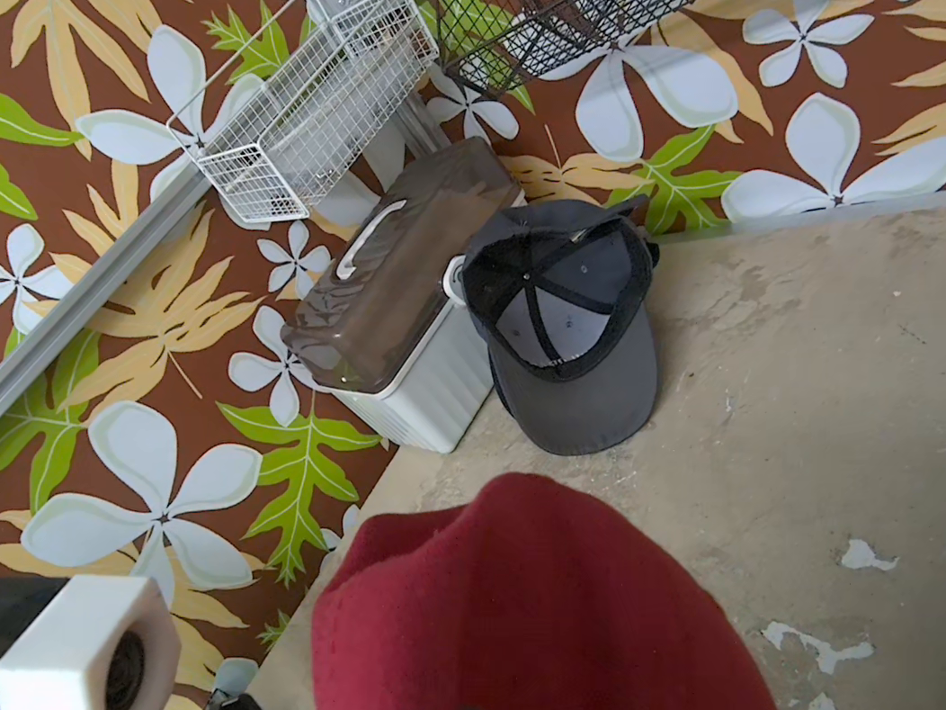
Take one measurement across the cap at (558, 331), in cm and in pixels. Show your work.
Real size ≈ 24.8 cm
Opposite edges: (554, 201), (562, 453)
Size in the image = √((562 - 554)² + (453 - 201)²) = 252 px
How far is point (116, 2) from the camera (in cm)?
64.1
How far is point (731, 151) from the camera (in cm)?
65.4
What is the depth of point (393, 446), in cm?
91.2
